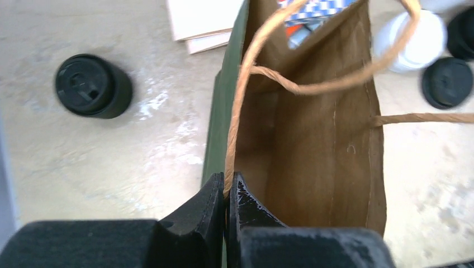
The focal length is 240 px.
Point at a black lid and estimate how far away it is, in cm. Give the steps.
Pixel: (93, 84)
Opposite edges: (90, 116), (96, 56)
Apparent size = √((96 − 90)² + (116 − 56)²) = 60 px
Actual size ≈ 8.2 cm
Distance = focal length × actual size / apparent size = 240 × 8.2 / 60 = 32.8 cm
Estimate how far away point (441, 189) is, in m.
0.414
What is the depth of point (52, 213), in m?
0.380
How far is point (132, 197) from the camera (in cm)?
38.7
